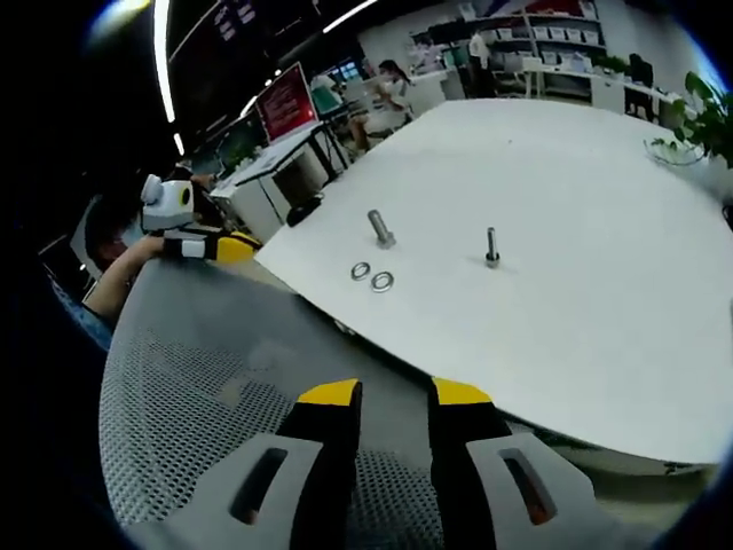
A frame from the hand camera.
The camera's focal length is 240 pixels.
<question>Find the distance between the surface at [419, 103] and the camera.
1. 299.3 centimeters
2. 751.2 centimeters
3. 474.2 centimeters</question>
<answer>1</answer>
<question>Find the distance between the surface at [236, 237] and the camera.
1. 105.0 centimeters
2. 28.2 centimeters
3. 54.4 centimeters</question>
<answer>2</answer>
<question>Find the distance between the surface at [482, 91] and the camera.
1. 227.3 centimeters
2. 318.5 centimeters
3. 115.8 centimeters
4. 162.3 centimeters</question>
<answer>2</answer>
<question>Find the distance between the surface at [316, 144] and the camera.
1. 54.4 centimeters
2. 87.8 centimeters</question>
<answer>2</answer>
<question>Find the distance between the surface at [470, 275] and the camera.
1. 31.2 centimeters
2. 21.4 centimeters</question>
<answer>1</answer>
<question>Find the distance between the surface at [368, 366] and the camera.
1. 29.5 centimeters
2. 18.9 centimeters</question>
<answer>1</answer>
